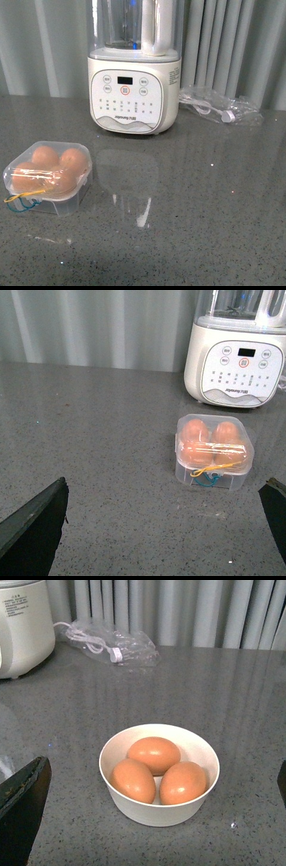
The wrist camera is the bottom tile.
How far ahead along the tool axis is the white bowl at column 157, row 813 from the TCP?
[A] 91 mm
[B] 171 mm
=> [A] 91 mm
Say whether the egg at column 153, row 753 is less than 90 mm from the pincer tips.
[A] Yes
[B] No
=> [B] No
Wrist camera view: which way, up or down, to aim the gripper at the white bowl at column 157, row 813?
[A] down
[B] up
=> [A] down
